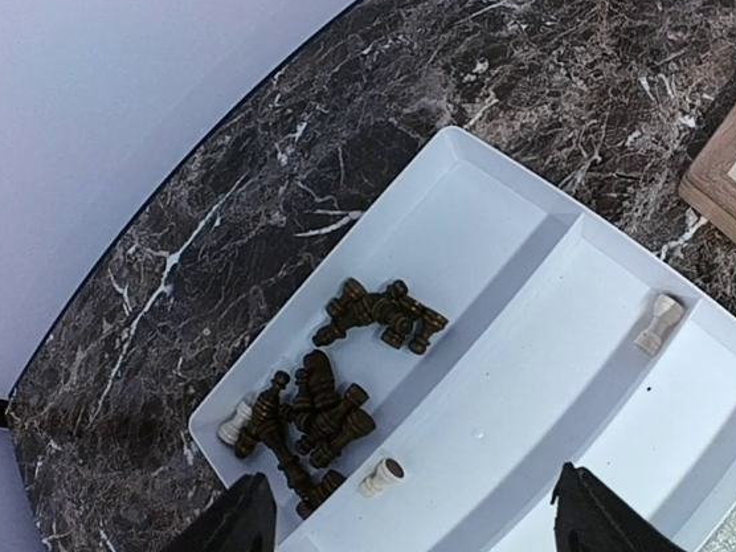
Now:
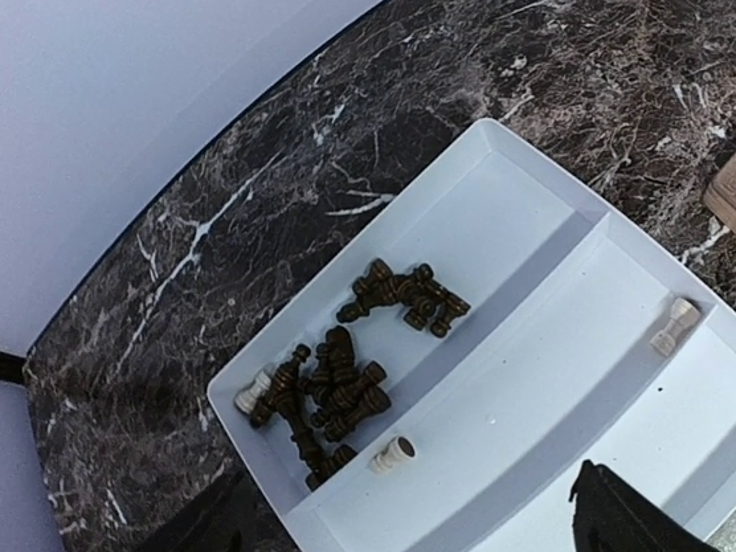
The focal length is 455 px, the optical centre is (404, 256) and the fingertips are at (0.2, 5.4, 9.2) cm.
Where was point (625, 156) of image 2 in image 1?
[595, 154]
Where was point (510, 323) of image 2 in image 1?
[490, 334]
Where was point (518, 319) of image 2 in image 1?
[498, 330]
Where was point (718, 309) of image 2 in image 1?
[702, 302]
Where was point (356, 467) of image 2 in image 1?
[346, 492]
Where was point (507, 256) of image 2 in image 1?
[482, 265]
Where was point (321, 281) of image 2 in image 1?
[294, 305]
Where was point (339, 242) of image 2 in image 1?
[310, 264]
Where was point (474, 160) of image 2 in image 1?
[441, 170]
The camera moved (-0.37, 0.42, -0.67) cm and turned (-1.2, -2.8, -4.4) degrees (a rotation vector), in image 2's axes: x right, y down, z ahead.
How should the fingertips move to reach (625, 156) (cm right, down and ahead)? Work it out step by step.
Match in image 1: (595, 154)
Lens distortion: too large to triangulate
Estimated depth: about 27.9 cm
Right of the camera: about 15.0 cm
Down from the camera: about -6.8 cm
From the fingertips = (right, down, depth) - fingertips = (15.0, -6.8, 27.9) - (0.2, 5.4, 9.2) = (14.8, -12.2, 18.7) cm
Between the fingers? no
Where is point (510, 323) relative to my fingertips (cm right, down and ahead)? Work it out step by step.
Match in image 1: (490, 334)
Lens distortion: small
Corrected for the turn = (490, 334) rotated by (1.2, 2.8, 4.4) degrees = (507, 332)
Disparity in y = 332 - 323 = 9 px, too small to triangulate
Estimated depth: about 24.4 cm
Right of the camera: about 5.8 cm
Down from the camera: about 3.7 cm
From the fingertips = (right, down, depth) - fingertips = (5.8, 3.7, 24.4) - (0.2, 5.4, 9.2) = (5.6, -1.7, 15.2) cm
Between the fingers? no
